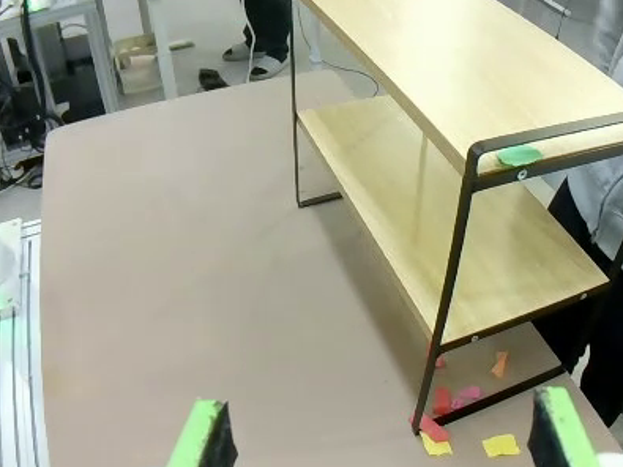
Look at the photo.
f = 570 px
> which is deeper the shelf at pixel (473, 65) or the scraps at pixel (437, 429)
the scraps
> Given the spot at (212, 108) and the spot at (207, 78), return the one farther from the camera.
the spot at (207, 78)
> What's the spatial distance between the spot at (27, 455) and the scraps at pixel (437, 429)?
approx. 56.1 cm
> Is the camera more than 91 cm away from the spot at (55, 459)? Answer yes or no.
no
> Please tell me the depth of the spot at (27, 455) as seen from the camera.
approx. 69.4 cm
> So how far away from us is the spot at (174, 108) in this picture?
approx. 106.4 cm
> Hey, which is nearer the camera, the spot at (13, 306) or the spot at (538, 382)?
the spot at (538, 382)
